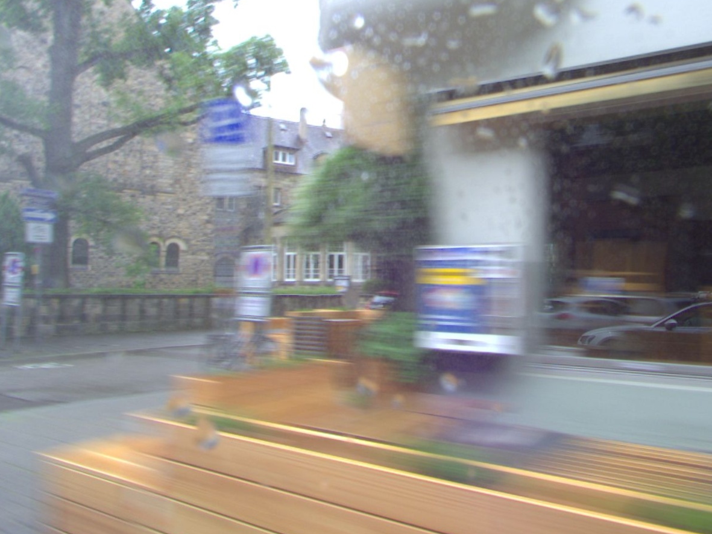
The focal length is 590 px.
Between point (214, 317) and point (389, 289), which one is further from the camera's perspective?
point (214, 317)

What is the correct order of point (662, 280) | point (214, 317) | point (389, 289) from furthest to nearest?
point (214, 317) > point (662, 280) > point (389, 289)

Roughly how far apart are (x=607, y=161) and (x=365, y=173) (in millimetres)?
6941

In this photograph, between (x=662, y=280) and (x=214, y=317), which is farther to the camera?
(x=214, y=317)

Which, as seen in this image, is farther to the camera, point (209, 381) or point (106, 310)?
point (106, 310)

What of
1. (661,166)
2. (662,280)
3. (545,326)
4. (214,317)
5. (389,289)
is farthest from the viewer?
(214,317)

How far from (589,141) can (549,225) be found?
3.97m

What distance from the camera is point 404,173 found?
20.7 ft

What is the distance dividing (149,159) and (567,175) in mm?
28973

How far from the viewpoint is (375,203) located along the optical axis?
21.0 ft

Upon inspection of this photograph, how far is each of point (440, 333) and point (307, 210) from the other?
2.80 metres

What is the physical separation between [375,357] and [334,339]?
19.4 feet

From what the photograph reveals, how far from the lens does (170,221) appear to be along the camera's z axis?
1417 inches

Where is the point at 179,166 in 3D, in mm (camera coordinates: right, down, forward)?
(-10337, -5710, 36294)

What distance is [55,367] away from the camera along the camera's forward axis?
37.4 ft

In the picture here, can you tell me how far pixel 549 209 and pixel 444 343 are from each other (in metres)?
1.81

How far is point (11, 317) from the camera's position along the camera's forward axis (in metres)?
16.6

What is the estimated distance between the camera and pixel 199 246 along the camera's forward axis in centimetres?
3672

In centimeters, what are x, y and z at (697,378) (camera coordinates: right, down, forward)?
(292, 91, 480)

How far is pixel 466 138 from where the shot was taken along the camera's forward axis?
6184 mm

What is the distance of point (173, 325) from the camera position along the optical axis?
65.1ft

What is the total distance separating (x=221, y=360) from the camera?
10.1m

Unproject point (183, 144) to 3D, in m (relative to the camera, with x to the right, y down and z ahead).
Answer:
(-10.12, -6.97, 36.41)
